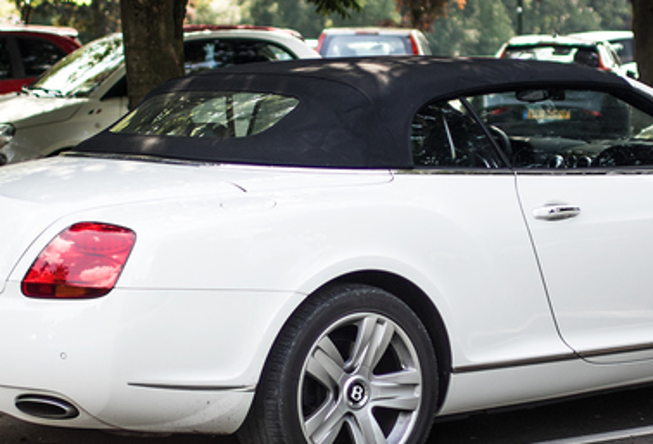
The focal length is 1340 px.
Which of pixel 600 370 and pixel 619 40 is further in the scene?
pixel 619 40

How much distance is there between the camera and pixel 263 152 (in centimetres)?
493

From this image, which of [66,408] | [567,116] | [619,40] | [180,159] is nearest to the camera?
[66,408]

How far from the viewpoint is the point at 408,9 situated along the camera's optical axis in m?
41.7

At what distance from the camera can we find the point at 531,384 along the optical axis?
507 centimetres

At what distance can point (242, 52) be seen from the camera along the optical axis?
1289 centimetres

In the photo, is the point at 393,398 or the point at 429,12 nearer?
the point at 393,398

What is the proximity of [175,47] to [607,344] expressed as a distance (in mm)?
6422

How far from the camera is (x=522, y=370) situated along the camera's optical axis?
5.02 meters

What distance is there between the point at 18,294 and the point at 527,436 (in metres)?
2.28

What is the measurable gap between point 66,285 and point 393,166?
51.2 inches

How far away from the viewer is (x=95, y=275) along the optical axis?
4.29 m

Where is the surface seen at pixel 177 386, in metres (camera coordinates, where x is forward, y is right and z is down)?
(4.33, -0.48, 0.53)

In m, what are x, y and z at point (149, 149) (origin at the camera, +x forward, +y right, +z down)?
(5.27, -0.69, -0.28)

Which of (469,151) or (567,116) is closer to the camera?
(469,151)

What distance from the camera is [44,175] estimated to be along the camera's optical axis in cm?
497

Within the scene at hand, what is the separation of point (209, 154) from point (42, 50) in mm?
10110

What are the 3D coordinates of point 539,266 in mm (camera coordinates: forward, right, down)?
(5024, 804, 170)

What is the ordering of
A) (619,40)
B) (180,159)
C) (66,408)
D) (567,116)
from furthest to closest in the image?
(619,40) > (567,116) > (180,159) > (66,408)

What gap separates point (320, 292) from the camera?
4582 millimetres

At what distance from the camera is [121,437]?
5615mm

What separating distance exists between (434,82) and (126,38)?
6032 mm

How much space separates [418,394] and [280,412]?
579 mm
